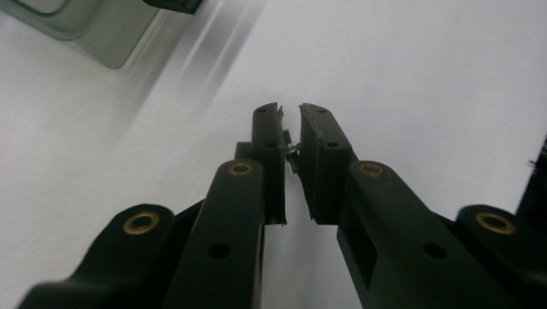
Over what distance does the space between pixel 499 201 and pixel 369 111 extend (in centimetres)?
7.4

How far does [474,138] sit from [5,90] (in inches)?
8.06

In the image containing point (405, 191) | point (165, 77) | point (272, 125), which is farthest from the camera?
point (165, 77)

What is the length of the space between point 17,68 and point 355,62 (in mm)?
144

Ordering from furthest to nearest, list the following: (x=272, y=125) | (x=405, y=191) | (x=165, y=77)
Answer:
1. (x=165, y=77)
2. (x=272, y=125)
3. (x=405, y=191)

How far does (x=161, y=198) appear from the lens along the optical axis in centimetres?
11.4

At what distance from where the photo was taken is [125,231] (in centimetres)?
6.1

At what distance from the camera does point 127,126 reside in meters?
0.116

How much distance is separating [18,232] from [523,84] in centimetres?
23.3

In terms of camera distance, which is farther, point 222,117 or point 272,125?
point 222,117

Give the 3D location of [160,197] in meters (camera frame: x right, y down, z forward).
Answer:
(-0.046, 0.018, 0.114)

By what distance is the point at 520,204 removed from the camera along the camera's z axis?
13.0cm

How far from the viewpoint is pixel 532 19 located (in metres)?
0.140

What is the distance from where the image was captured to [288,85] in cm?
12.4

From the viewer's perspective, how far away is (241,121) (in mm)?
121

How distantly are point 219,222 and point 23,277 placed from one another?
0.101 metres

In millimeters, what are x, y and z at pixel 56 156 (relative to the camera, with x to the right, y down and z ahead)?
(-88, 1, 112)

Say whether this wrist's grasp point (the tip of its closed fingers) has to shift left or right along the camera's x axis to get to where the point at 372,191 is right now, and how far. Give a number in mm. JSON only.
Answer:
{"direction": "right", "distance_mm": 20}

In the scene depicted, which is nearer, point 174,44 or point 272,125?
point 272,125

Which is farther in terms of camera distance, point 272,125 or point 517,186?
point 517,186

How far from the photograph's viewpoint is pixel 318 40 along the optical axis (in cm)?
12.8

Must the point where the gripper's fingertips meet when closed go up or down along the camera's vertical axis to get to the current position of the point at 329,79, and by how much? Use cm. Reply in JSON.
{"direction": "up", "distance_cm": 3.0}

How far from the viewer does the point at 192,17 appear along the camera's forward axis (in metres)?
0.123

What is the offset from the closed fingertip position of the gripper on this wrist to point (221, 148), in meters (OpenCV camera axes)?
(-0.027, 0.002, 0.011)

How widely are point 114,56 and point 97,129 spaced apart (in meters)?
0.031

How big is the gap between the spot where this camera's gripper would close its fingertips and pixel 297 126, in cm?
1.4

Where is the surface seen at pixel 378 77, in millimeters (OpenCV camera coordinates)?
(48, -36, 129)
